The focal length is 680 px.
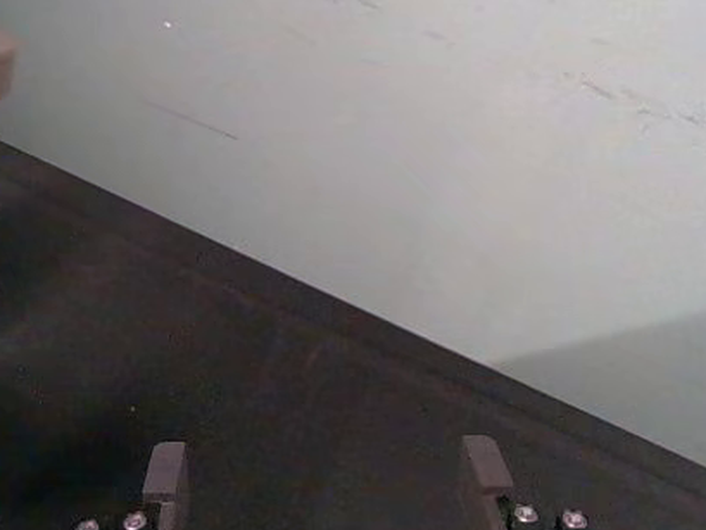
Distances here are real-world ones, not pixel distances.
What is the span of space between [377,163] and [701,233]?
0.323m

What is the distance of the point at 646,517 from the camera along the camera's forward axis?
382mm

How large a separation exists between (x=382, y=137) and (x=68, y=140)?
39.0 centimetres

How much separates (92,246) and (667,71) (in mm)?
531

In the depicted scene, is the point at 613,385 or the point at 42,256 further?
the point at 613,385

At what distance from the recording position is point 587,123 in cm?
67.3

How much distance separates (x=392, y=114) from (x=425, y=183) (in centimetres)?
8.2

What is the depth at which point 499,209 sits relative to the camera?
0.729 metres

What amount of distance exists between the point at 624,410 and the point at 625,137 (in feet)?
1.032

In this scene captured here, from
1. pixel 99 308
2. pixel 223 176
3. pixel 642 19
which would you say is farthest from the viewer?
pixel 223 176

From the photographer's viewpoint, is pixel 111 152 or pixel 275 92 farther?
pixel 111 152

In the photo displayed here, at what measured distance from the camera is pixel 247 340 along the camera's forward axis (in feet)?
1.220

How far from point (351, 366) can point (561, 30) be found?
0.422m

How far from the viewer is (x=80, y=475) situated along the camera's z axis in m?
0.272

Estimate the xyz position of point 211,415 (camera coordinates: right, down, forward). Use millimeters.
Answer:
(-67, 71, 323)

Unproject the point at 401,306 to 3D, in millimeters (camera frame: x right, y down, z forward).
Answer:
(54, 47, 805)

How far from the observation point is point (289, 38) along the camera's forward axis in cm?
69.1

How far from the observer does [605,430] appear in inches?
16.77

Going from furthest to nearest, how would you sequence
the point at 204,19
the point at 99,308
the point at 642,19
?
the point at 204,19, the point at 642,19, the point at 99,308

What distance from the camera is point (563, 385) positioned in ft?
2.647

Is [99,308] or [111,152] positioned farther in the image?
[111,152]

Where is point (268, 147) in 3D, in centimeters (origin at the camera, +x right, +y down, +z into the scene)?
(-9.5, -13.1, 74.9)

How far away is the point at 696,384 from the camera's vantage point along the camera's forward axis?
2.532ft
